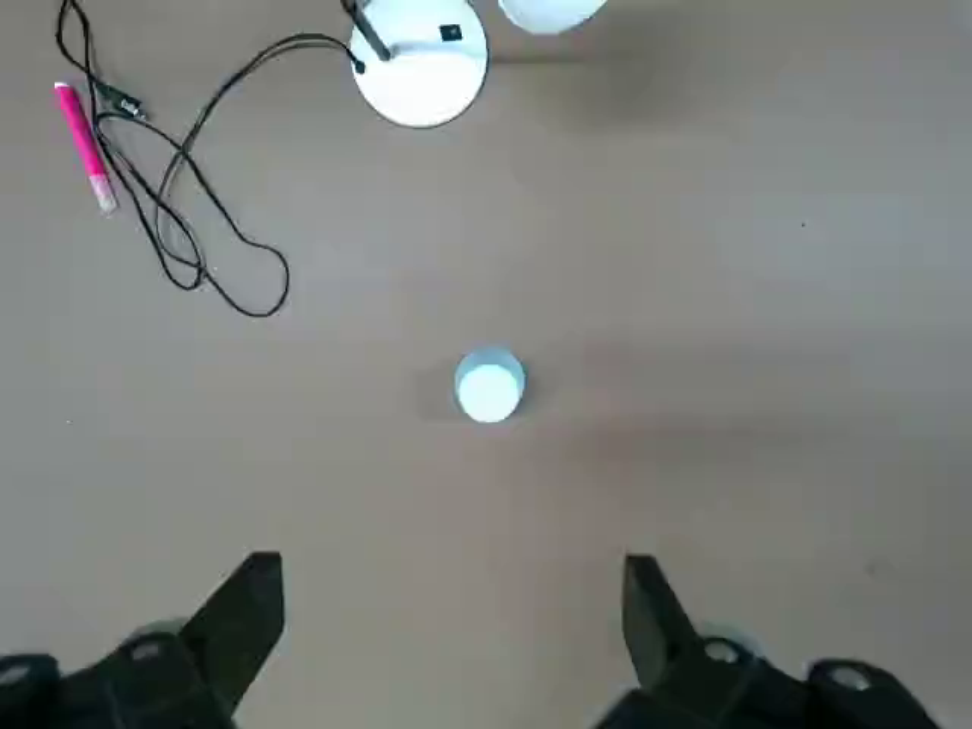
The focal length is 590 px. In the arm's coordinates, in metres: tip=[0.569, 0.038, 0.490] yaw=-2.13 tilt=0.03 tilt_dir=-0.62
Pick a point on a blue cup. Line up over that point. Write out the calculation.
Blue cup: pixel (488, 385)
Spot straight below the gripper: (486, 385)
Offset right in the picture ≈ 0.001 m
Offset up in the picture ≈ 0.000 m
Picture right, in the arm's axes = (cos(yaw), sin(yaw)) = (cos(-2.13), sin(-2.13)) = (-0.531, -0.848)
Picture up, in the arm's axes = (-sin(yaw), cos(yaw)) = (0.848, -0.531)
Move = offset right * picture right + offset up * picture up = 0.001 * (-0.531, -0.848) + 0.000 * (0.848, -0.531) = (-0.001, -0.001) m
New position = tip + move = (0.569, 0.038) + (-0.001, -0.001) = (0.568, 0.037) m
Distance to move = sqrt((-0.001)^2 + (-0.001)^2) = 0.001 m
Lined up already (within 0.02 m)? 0.001 < 0.02, so yes
